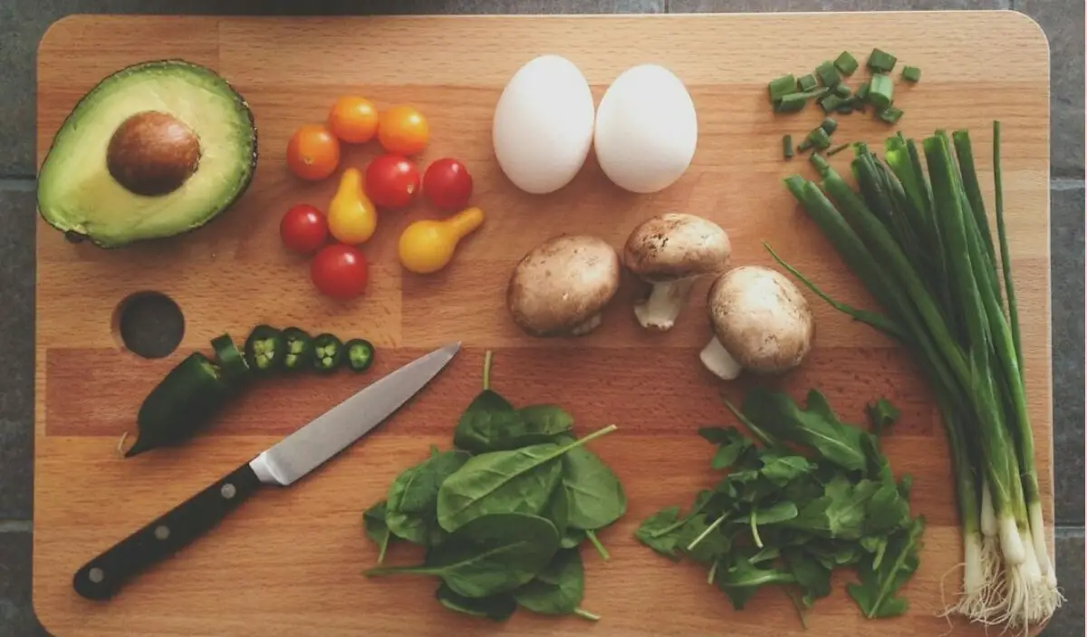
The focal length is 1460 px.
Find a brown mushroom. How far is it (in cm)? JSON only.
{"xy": [673, 262], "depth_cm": 59.5}
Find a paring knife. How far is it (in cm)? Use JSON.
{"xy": [261, 473], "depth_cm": 62.6}
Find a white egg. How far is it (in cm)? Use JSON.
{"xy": [543, 124], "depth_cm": 59.7}
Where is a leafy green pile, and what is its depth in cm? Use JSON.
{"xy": [798, 507], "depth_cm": 61.3}
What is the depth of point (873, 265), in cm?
61.7
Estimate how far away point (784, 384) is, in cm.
63.6
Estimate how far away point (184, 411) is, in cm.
62.2
